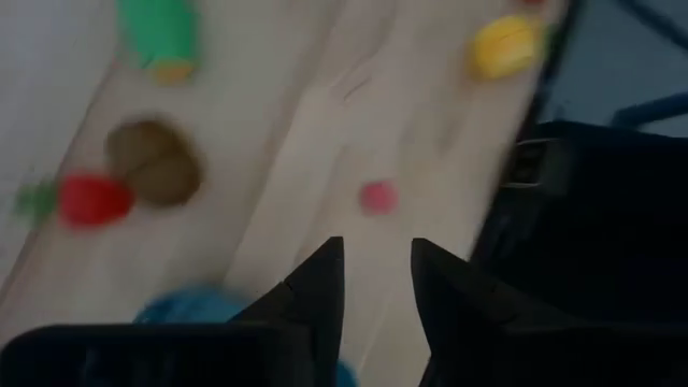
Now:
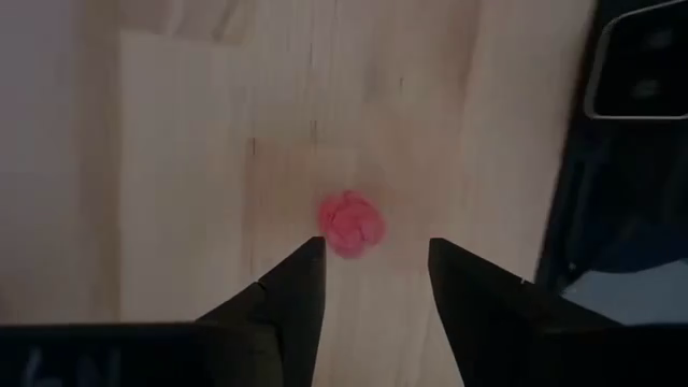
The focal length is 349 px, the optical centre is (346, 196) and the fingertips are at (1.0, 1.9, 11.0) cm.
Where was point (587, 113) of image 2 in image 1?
[506, 180]
